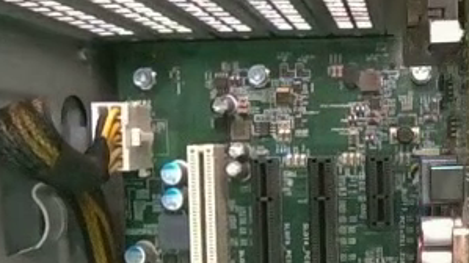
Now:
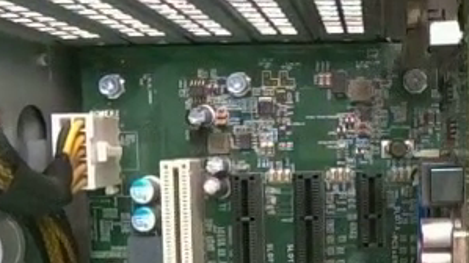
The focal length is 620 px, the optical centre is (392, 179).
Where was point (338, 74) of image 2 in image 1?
[349, 66]
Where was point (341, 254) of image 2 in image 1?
[352, 233]
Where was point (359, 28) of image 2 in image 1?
[367, 23]
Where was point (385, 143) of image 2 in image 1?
[393, 130]
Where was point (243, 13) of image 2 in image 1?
[261, 10]
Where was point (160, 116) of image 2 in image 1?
[188, 105]
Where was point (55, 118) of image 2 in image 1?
[94, 106]
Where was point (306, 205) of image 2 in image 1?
[319, 187]
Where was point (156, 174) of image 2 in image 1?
[183, 158]
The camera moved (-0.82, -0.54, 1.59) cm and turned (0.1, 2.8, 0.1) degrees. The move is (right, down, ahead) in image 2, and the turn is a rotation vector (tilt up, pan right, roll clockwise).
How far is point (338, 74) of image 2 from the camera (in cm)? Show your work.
Match in image 1: (349, 66)
Lens distortion: small
Corrected for the turn = (349, 66) rotated by (-0.1, -2.8, -0.1) degrees = (318, 67)
Parallax in x = 318 - 338 = -20 px
Pixels from centre = 318 - 392 = -74 px
Depth = (focal length * move right - pixels from centre * move ahead) / parallax = (620 * (-0.82) - (-74) * 1.59) / (-20) = (-508.4 - (-117.66)) / (-20) = -390.74 / (-20) = 19.5 cm
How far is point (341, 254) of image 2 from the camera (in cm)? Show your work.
Match in image 1: (352, 233)
Lens distortion: small
Corrected for the turn = (352, 233) rotated by (-0.1, -2.8, -0.1) degrees = (322, 234)
Parallax in y = 234 - 254 = -20 px
Pixels from centre = 234 - 179 = 55 px
Depth = (focal length * move down - pixels from centre * move ahead) / parallax = (620 * (-0.54) - 55 * 1.59) / (-20) = (-334.8 - 87.45) / (-20) = -422.25 / (-20) = 21.1 cm
